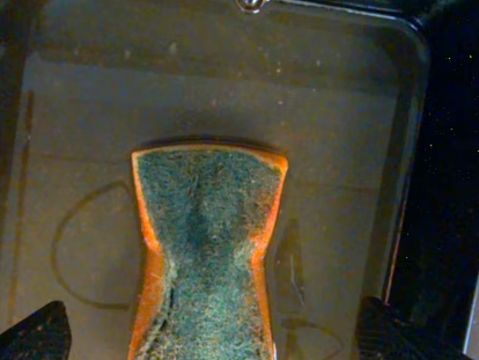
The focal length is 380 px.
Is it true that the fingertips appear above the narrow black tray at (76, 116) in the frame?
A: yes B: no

B: no

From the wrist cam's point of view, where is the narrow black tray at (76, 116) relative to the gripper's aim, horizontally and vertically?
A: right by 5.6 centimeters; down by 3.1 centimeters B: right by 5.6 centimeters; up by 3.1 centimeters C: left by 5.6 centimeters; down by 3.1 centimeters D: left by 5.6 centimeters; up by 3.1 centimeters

D: left by 5.6 centimeters; up by 3.1 centimeters

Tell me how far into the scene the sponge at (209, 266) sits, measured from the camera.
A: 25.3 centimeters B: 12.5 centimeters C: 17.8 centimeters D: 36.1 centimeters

B: 12.5 centimeters

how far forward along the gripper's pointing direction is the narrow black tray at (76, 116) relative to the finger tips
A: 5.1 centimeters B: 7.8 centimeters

B: 7.8 centimeters

